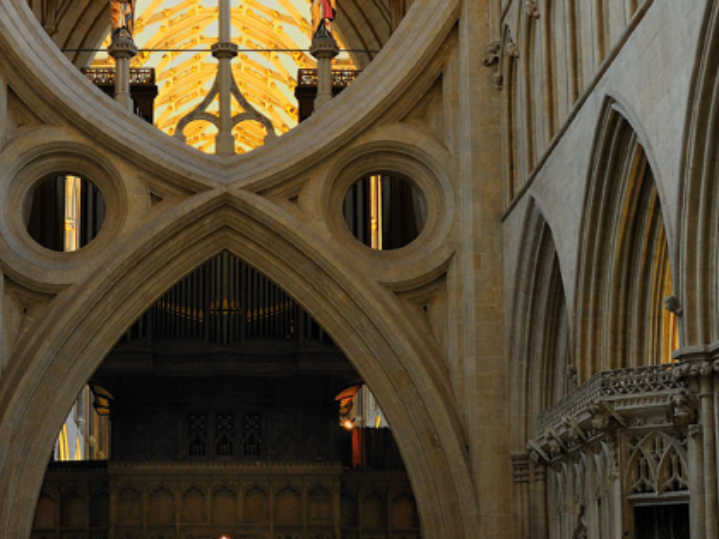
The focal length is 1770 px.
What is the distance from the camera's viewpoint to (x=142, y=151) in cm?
2252

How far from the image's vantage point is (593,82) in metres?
17.2

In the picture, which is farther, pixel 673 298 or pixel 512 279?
pixel 512 279

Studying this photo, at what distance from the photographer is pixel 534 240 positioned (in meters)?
20.5

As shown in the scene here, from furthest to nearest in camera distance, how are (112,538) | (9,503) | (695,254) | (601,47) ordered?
(112,538), (9,503), (601,47), (695,254)

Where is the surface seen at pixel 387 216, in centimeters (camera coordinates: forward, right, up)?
(3016, 48, 90)

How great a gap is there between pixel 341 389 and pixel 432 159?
743 cm

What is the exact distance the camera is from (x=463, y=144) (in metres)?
22.5

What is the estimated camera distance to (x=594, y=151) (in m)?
17.2

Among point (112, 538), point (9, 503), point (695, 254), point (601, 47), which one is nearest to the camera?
point (695, 254)

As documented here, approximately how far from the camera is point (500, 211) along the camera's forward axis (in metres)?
22.0

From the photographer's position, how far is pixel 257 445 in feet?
95.2

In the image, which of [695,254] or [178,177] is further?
[178,177]

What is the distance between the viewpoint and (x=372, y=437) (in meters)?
29.1

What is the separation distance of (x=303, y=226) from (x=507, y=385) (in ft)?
10.8

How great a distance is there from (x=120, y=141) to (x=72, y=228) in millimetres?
9267

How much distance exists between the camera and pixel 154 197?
893 inches

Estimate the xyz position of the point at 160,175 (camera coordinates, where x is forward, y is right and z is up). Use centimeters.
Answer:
(2258, -255, 120)

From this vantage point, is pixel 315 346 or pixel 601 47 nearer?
pixel 601 47

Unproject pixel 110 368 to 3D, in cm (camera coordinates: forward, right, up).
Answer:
(2854, -402, -160)

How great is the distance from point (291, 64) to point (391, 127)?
15.0 m

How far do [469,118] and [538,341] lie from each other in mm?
3315

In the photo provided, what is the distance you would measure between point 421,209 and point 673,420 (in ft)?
28.8
